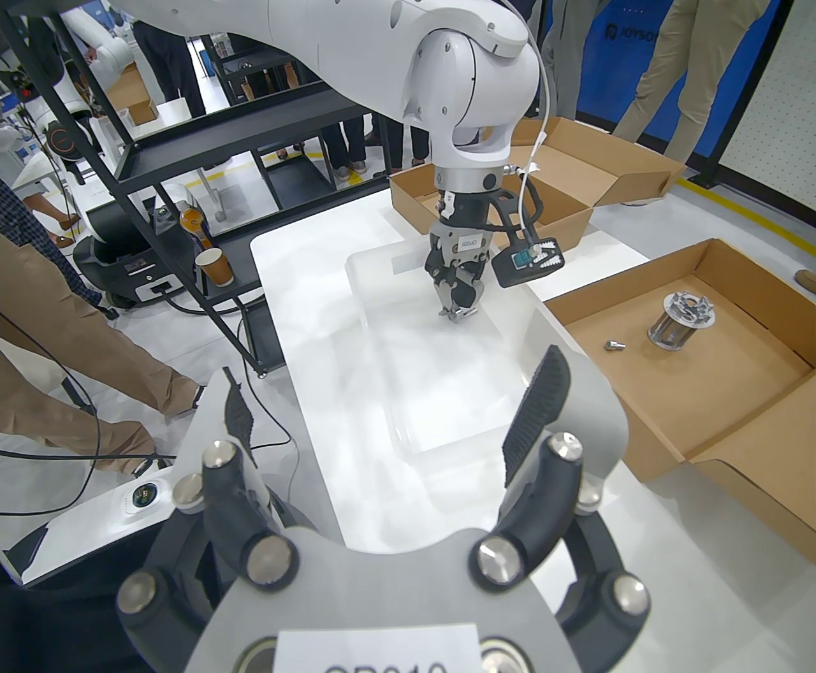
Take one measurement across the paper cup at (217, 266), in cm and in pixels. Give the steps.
Actual span: about 11.3 cm
Edge pixels: (203, 252), (232, 281)
Apparent span = sqrt((232 - 203)^2 + (281 - 252)^2) = 41 px
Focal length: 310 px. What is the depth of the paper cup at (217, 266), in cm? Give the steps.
Distance = focal length * actual span / apparent span = 310 * 11.3 / 41 = 85.4 cm
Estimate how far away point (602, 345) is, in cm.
40.3
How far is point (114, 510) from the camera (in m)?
0.58
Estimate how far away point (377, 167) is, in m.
2.22
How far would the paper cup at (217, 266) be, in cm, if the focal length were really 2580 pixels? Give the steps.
Distance = focal length * actual span / apparent span = 2580 * 11.3 / 41 = 711.1 cm
